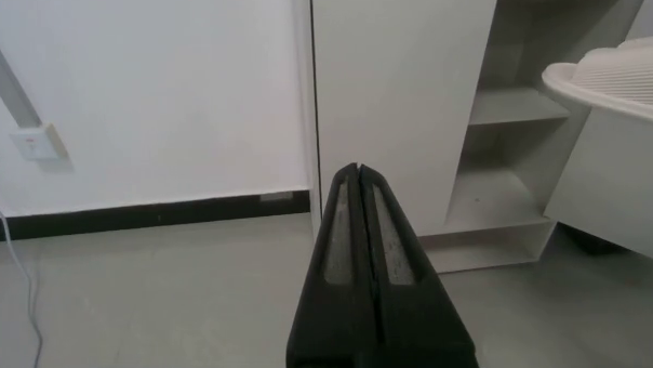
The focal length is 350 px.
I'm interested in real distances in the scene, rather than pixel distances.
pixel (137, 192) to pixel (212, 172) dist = 19.9 centimetres
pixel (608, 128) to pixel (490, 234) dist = 38.4 centimetres
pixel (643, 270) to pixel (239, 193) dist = 105.8 centimetres
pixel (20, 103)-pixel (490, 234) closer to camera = pixel (20, 103)
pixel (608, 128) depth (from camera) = 63.5 centimetres
